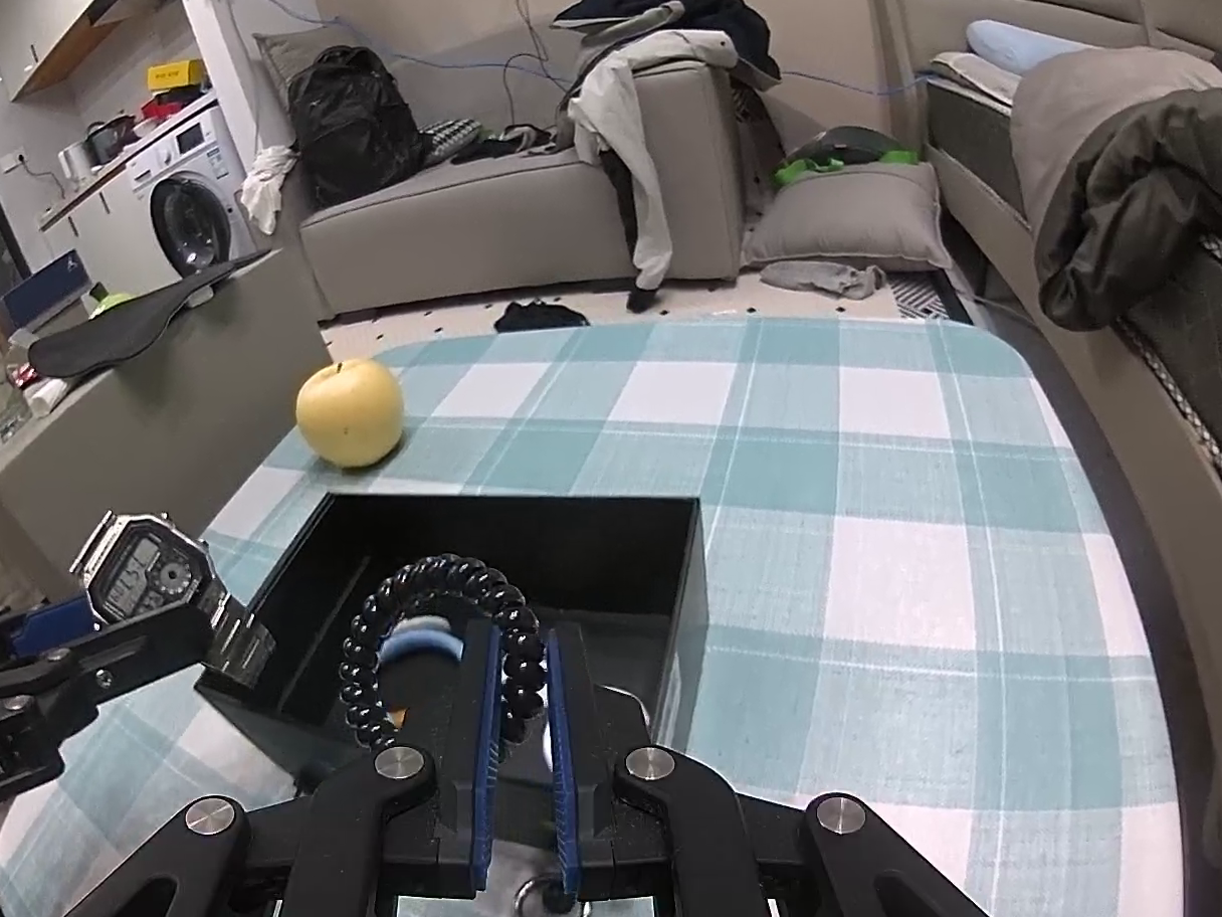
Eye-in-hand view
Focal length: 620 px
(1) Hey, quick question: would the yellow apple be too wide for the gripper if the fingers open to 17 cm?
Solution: nope
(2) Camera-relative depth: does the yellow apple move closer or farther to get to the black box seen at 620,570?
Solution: closer
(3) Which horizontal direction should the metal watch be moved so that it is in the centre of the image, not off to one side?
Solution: right
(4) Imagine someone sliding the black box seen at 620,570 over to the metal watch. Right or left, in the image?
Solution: left
